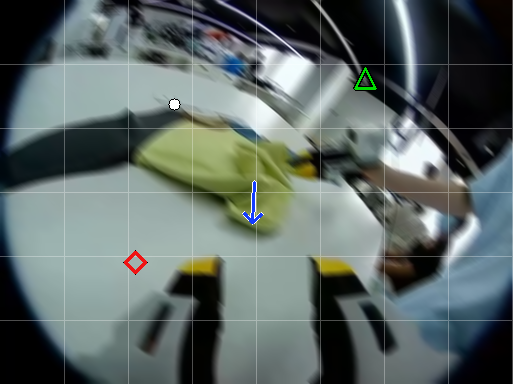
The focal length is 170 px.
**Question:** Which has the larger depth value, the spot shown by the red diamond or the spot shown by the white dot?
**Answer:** The spot shown by the white dot.

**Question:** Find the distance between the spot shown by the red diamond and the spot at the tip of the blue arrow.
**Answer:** 135 mm.

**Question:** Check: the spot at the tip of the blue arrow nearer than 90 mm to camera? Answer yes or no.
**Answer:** No.

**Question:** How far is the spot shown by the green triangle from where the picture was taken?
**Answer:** 3385 mm.

